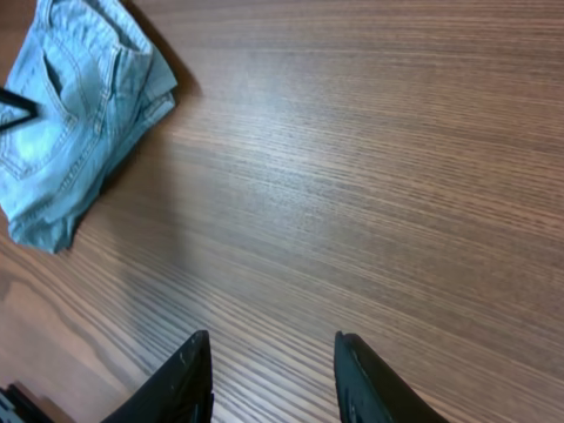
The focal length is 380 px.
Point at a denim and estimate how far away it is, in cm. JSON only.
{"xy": [91, 69], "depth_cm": 41.3}
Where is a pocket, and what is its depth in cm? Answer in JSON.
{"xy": [31, 145], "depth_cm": 42.6}
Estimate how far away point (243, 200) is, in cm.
34.9
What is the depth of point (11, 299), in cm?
50.4
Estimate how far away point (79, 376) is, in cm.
42.7
